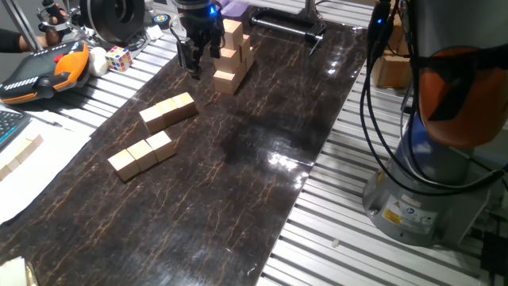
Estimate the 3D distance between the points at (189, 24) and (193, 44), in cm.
5.1
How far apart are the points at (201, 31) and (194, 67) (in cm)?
7.5
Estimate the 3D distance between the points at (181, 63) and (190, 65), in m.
0.021
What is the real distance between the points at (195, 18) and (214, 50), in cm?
14.5
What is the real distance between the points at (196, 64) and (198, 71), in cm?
2.0
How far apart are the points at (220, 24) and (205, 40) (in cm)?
7.4
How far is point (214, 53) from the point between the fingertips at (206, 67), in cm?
4.3
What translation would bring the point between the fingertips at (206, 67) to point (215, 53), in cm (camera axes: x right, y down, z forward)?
1.8, -3.5, 1.8
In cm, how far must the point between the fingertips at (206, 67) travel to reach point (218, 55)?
4.4
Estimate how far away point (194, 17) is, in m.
0.699
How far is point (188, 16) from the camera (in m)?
0.701
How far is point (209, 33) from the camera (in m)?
0.771
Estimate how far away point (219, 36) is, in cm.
82.5
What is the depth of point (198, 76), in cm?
79.3
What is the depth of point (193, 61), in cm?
76.2
